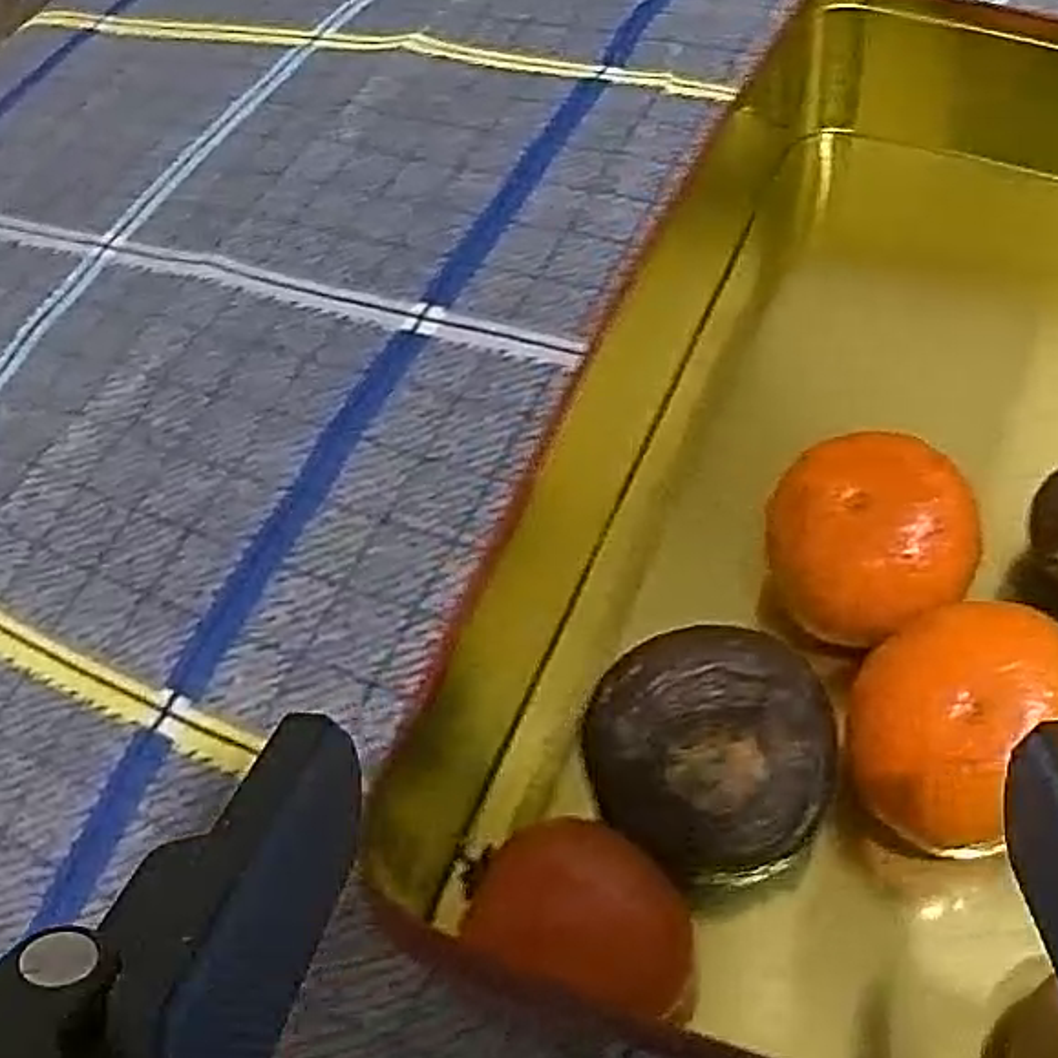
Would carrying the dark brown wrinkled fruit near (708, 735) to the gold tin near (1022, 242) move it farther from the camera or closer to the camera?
farther
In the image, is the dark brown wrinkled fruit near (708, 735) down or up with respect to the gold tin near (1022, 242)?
down
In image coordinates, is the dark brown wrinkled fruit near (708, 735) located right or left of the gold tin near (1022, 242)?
left
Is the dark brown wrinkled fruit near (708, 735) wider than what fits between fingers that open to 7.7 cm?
no
